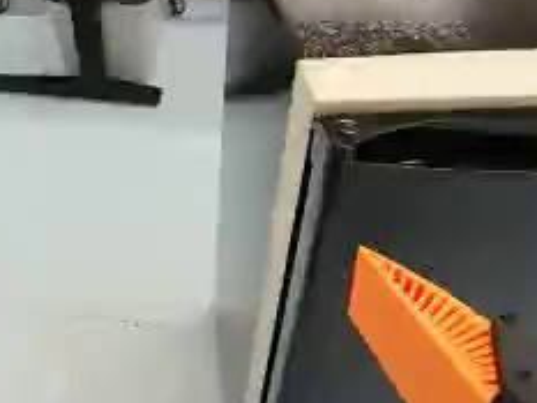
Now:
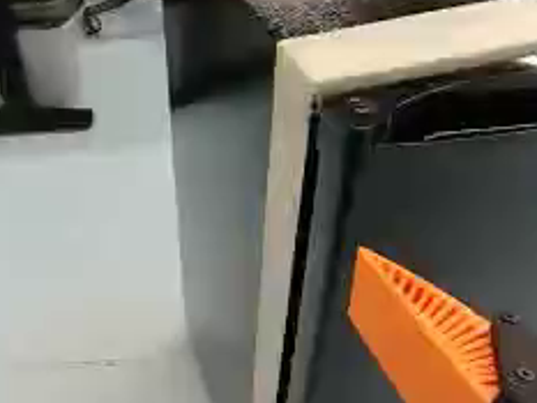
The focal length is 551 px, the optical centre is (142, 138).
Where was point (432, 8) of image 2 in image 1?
[455, 48]
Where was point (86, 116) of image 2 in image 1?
[155, 94]
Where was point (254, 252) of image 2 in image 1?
[267, 242]
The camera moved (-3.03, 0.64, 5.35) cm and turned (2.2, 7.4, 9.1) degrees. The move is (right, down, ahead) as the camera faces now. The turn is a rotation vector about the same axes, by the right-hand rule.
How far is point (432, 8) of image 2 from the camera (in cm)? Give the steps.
Same point in image 1: (455, 48)
Lens distortion: small
With the camera's turn undone = (455, 48) rotated by (-2.2, -7.4, -9.1) degrees = (350, 35)
Disparity in x = 350 - 432 = -82 px
Pixels from centre = 350 - 142 = 208 px
Depth = (focal length × move right - pixels from centre × move ahead) / disparity = (551 × (-3.03) - 208 × 5.35) / (-82) = (-1669.53 - 1112.8) / (-82) = -2782.33 / (-82) = 33.9 cm
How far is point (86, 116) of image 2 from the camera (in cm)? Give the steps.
Same point in image 1: (155, 94)
Lens distortion: small
With the camera's turn undone = (155, 94) rotated by (-2.2, -7.4, -9.1) degrees = (78, 119)
Disparity in x = 78 - 86 = -8 px, too small to triangulate
Depth ≈ 150.3 cm
